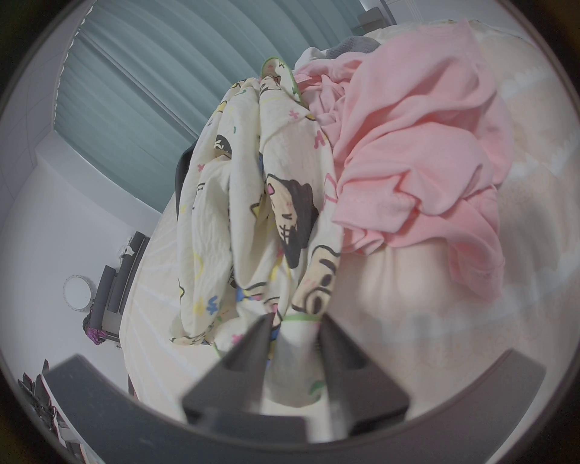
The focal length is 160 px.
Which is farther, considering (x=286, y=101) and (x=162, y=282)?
(x=162, y=282)

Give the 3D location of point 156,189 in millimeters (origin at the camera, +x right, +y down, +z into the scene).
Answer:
(-1841, -589, 1711)

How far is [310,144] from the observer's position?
0.092m

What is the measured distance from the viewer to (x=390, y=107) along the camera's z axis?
0.208 ft

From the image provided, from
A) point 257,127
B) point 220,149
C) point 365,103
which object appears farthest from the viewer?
point 220,149

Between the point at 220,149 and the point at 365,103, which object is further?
the point at 220,149

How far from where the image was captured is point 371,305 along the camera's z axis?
0.078m

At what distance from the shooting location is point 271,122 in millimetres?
86

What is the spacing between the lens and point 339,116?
0.313ft

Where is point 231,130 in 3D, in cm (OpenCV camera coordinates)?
(-4.6, -8.1, 10.7)

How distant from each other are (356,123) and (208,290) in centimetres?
14.0

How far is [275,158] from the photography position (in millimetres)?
81

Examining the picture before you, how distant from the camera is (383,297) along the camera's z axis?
0.076 m

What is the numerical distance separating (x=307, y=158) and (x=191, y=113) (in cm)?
158.6

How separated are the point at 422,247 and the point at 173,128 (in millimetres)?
1824

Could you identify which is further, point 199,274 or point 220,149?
point 220,149

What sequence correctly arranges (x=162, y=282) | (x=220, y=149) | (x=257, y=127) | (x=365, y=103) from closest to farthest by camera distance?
(x=365, y=103)
(x=257, y=127)
(x=220, y=149)
(x=162, y=282)

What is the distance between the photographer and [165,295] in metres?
0.260

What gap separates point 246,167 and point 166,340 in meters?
0.300

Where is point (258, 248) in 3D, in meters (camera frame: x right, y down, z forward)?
(-0.018, 0.010, 0.089)

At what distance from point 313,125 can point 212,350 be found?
0.218 metres

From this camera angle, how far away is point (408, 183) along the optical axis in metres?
0.061
